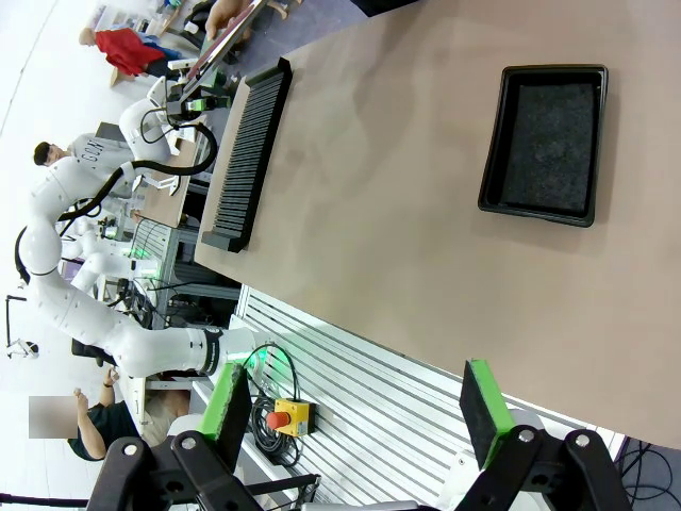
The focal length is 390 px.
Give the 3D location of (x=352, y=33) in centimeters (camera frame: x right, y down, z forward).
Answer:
(2.3, -47.9, 70.4)

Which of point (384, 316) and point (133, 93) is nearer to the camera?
point (384, 316)

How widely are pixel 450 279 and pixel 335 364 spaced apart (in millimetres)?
417

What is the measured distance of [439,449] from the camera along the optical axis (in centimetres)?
58.4

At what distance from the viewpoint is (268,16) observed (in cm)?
343.1

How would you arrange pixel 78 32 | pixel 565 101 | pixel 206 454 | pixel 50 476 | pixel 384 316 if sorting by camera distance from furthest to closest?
pixel 78 32
pixel 50 476
pixel 384 316
pixel 565 101
pixel 206 454

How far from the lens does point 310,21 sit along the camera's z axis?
274.5 centimetres

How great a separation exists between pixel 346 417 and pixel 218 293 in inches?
59.43

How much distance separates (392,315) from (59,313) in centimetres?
71.4

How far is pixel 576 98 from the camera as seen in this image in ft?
1.16

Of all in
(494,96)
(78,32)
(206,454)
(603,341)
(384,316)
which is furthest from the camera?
(78,32)

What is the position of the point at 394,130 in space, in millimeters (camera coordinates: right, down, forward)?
(83, -208, 578)

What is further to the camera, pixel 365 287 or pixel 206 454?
pixel 365 287

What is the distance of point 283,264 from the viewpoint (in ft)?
2.43

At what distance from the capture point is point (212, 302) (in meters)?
2.69

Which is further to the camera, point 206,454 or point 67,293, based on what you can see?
point 67,293

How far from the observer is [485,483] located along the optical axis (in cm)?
7.2

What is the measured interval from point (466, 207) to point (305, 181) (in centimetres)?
36.1

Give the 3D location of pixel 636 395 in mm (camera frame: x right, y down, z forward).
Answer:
(287, 130, 277)

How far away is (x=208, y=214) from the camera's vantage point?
104.9 centimetres

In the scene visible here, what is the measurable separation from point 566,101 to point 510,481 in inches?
17.19

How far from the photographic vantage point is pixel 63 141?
132.69 inches

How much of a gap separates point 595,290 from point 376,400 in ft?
1.59
